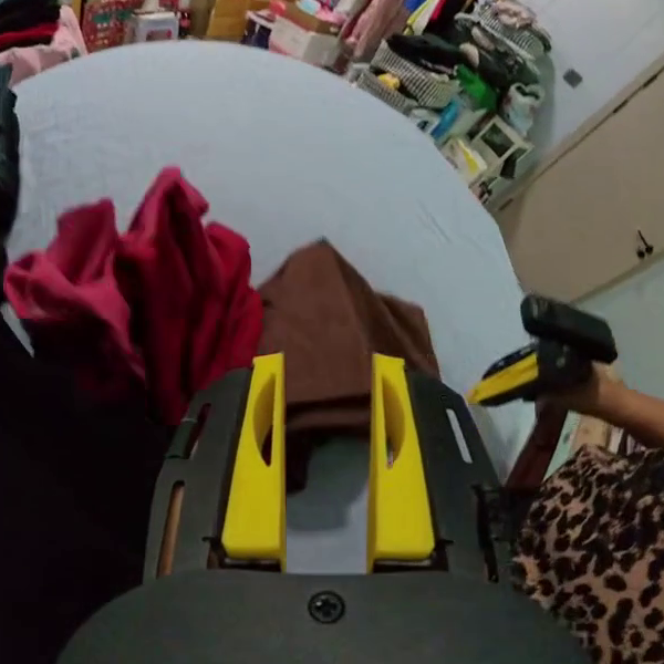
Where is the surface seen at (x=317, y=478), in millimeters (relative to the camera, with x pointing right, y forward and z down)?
(-16, 315, 158)

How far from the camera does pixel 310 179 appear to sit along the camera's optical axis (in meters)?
0.512

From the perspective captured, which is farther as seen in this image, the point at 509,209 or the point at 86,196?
the point at 509,209

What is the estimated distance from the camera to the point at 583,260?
2.069 meters

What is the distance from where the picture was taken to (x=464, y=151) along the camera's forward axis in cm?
188.1

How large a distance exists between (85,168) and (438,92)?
1.901 meters

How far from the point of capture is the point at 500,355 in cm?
54.0

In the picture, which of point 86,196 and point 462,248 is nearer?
point 86,196

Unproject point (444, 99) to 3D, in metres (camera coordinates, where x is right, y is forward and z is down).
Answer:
(0.693, 1.587, -1.463)

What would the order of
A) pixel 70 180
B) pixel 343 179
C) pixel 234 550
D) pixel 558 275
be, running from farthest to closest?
pixel 558 275, pixel 343 179, pixel 70 180, pixel 234 550

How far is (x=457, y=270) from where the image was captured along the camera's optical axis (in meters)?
0.578

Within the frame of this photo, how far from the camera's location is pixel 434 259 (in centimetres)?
55.7

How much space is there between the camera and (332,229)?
0.479 meters

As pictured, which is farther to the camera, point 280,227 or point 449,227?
point 449,227

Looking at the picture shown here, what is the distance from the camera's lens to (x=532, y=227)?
2297 millimetres

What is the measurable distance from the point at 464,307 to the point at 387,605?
560 mm

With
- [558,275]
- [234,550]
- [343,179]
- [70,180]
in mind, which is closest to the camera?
[234,550]

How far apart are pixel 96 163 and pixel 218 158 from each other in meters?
0.199

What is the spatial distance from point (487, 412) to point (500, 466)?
9.5 centimetres

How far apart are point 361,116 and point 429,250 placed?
442mm

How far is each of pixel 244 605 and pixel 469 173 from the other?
96.79 inches

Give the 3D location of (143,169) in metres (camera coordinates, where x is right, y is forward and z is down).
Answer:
(-0.281, 0.390, -0.252)

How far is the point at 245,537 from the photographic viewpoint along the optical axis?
5.9 cm
